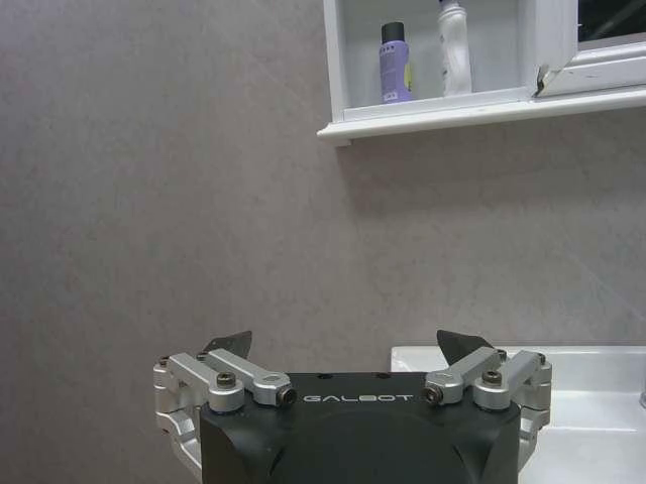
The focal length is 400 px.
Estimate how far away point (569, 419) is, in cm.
57.3
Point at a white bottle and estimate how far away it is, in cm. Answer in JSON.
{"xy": [454, 40], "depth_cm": 55.2}
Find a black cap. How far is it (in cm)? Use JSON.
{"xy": [391, 30], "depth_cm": 58.2}
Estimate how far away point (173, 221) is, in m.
0.776
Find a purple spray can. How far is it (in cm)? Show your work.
Location: (394, 52)
Opposite edges: (392, 22), (397, 102)
Size in the image = sqrt((397 - 392)^2 + (102 - 22)^2) = 80 px
Real size ≈ 11.7 cm
Depth = focal length * real size / size in the image = 400 * 11.7 / 80 = 58.5 cm
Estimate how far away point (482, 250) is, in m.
0.660
